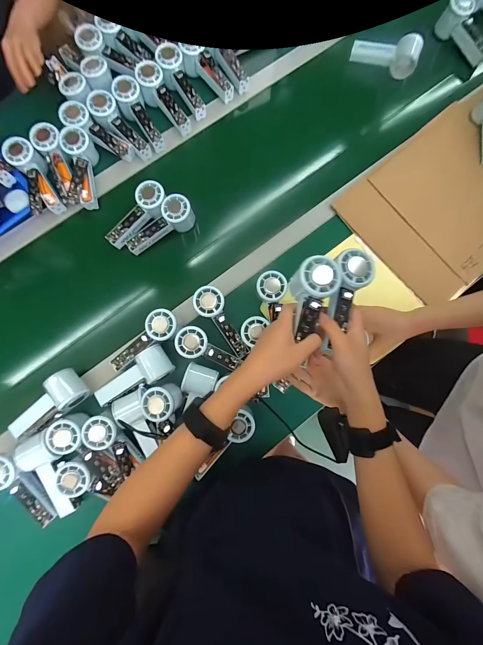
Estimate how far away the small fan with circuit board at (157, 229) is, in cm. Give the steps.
Opposite edges: (125, 245), (194, 213)
Real size ≈ 15.7 cm
Size in pixels = √((194 - 125)² + (245 - 213)²) = 76 px
Focal length ≈ 270 px
Distance = focal length · real size / size in pixels = 270 · 15.7 / 76 = 55.8 cm
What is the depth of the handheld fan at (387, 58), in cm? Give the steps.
Opposite edges: (349, 57), (419, 57)
Real size ≈ 16.3 cm
Size in pixels = 419 - 349 = 70 px
Distance = focal length · real size / size in pixels = 270 · 16.3 / 70 = 62.9 cm
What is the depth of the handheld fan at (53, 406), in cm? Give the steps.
Opposite edges: (8, 430), (81, 378)
Real size ≈ 16.7 cm
Size in pixels = √((81 - 8)² + (430 - 378)²) = 90 px
Distance = focal length · real size / size in pixels = 270 · 16.7 / 90 = 50.1 cm
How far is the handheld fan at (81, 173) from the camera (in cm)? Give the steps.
Opposite edges: (75, 126), (90, 210)
Real size ≈ 18.0 cm
Size in pixels = √((90 - 75)² + (210 - 126)²) = 85 px
Distance = focal length · real size / size in pixels = 270 · 18.0 / 85 = 57.2 cm
